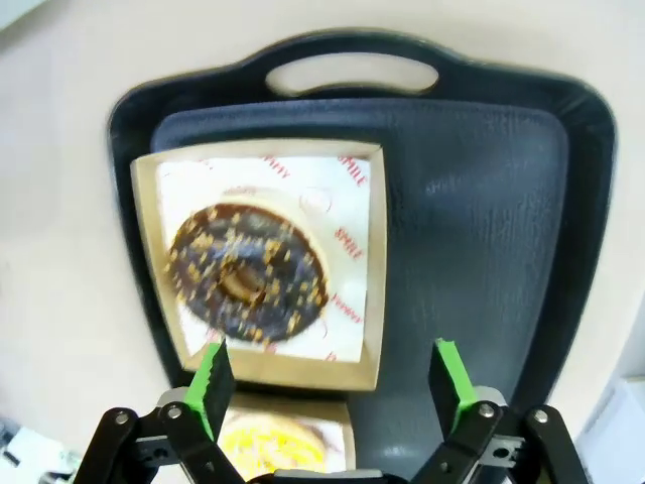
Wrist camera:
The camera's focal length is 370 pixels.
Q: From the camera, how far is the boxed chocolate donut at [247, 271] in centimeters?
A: around 18.8 cm
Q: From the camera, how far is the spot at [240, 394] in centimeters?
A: around 26.5 cm
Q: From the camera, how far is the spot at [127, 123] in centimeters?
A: around 18.2 cm
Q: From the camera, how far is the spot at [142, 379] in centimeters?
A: around 29.8 cm
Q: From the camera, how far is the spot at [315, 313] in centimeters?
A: around 19.6 cm
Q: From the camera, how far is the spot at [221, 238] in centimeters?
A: around 18.2 cm
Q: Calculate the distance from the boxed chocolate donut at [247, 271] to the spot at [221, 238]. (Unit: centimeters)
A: around 2.2 cm
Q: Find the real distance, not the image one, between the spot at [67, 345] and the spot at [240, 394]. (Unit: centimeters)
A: around 20.8 cm
